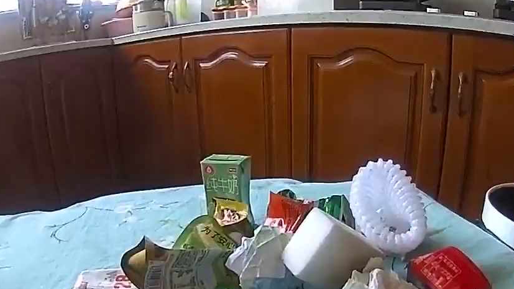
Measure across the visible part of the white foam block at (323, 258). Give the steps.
Real size ≈ 6.5 cm
Endpoints: (302, 283), (351, 227)
Apparent size = sqrt((351 - 302)^2 + (283 - 227)^2) = 74 px
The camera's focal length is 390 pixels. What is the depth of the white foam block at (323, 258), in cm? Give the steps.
Distance = focal length * real size / apparent size = 390 * 6.5 / 74 = 34.3 cm
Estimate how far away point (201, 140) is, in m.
1.454
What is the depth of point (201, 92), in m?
1.374
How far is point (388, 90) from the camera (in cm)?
100.1
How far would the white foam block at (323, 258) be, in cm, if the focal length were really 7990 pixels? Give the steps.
Distance = focal length * real size / apparent size = 7990 * 6.5 / 74 = 701.8 cm
